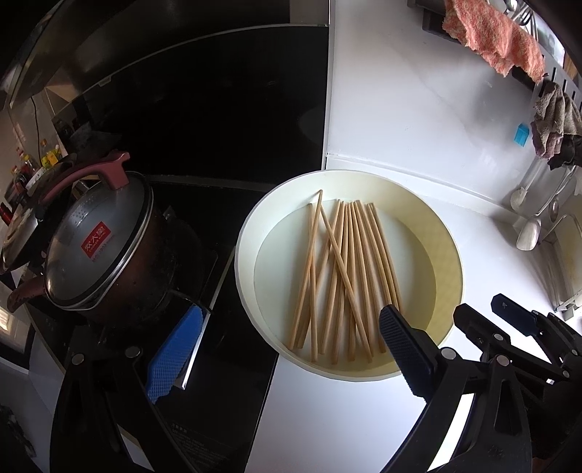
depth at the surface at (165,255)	23.1 cm
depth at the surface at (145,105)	30.1 cm
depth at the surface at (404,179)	40.2 cm
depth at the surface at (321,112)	27.5 cm
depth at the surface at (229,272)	32.3 cm
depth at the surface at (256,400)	22.1 cm
